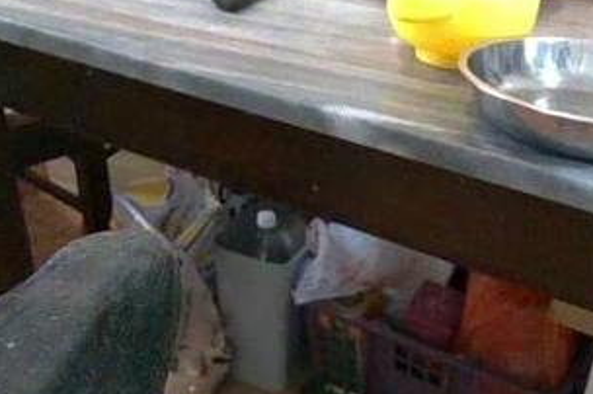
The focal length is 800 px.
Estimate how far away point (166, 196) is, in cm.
114.6
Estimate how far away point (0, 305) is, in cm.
7.5
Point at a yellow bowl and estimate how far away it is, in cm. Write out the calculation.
Position in the image: (447, 4)
Endpoints: (389, 14), (537, 14)
Size in pixels = 537 − 389 = 148 px
True size ≈ 9.9 cm
Depth = focal length × true size ÷ size in pixels = 800 × 9.9 ÷ 148 = 53.5 cm
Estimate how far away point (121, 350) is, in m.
0.078
